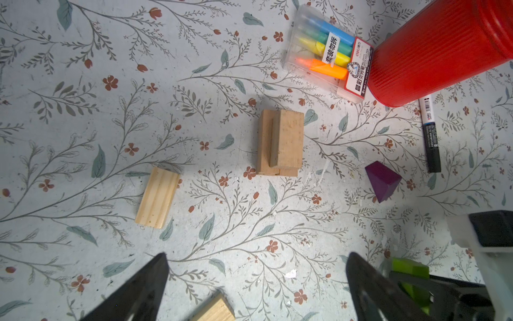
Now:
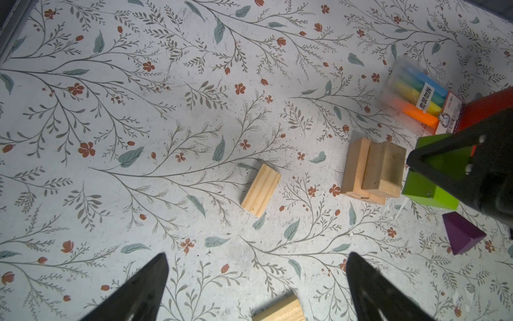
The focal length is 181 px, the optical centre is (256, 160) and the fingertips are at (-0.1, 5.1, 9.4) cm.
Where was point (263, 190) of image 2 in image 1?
[159, 197]
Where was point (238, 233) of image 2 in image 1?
[143, 250]
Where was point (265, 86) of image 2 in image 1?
[145, 72]
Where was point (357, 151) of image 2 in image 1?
[261, 126]
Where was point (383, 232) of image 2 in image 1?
[308, 202]
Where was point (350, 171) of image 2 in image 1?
[259, 149]
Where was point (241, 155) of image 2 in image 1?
[129, 162]
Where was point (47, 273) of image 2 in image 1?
out of view
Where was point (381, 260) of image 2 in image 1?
[310, 230]
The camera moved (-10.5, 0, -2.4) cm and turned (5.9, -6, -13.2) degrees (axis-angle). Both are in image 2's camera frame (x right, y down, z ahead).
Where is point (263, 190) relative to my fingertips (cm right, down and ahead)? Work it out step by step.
Match in image 1: (159, 197)
Lens distortion: small
With the camera's turn undone = (159, 197) rotated by (-5.9, 6, 13.2) degrees = (173, 194)
Disparity in x = 173 − 263 = -90 px
Pixels from centre = 173 − 256 = -83 px
Depth = (focal length × move right − pixels from centre × move ahead) / disparity = (181 × (-10.5) − (-83) × (-2.4)) / (-90) = (-1900.5 − 199.2) / (-90) = -2099.7 / (-90) = 23.3 cm
Right of the camera ≈ 0.9 cm
Down from the camera ≈ 3.6 cm
From the fingertips = (right, down, depth) − fingertips = (0.9, 3.6, 23.3) − (-0.1, 5.1, 9.4) = (1.0, -1.5, 13.9) cm
Between the fingers? no
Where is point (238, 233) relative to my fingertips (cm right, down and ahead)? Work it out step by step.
Match in image 1: (143, 250)
Lens distortion: small
With the camera's turn undone = (143, 250) rotated by (-5.9, 6, 13.2) degrees = (144, 241)
Disparity in x = 144 − 238 = -94 px
Pixels from centre = 144 − 256 = -112 px
Depth = (focal length × move right − pixels from centre × move ahead) / disparity = (181 × (-10.5) − (-112) × (-2.4)) / (-94) = (-1900.5 − 268.8) / (-94) = -2169.3 / (-94) = 23.1 cm
Right of the camera ≈ -2.4 cm
Down from the camera ≈ 8.6 cm
From the fingertips = (right, down, depth) − fingertips = (-2.4, 8.6, 23.1) − (-0.1, 5.1, 9.4) = (-2.3, 3.5, 13.7) cm
Between the fingers? no
